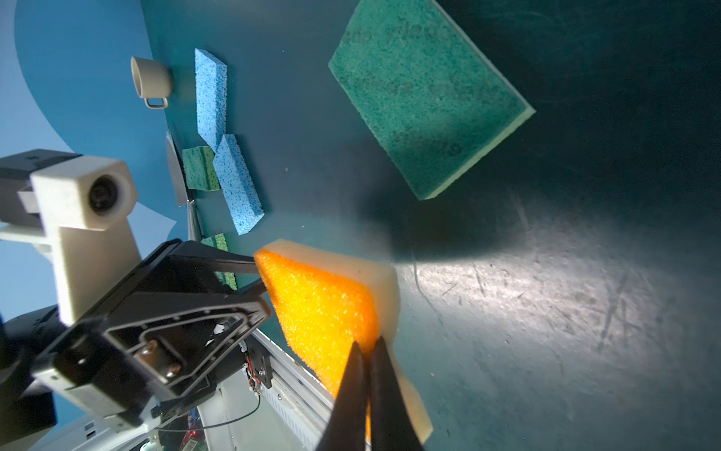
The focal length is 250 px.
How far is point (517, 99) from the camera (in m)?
0.116
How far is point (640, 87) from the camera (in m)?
0.101
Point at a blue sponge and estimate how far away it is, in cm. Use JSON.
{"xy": [229, 163], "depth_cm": 35.8}
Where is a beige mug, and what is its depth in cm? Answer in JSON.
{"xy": [151, 74], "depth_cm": 47.4}
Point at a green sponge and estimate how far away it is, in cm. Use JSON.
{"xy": [439, 107], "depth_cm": 13.8}
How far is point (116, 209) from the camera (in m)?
0.144
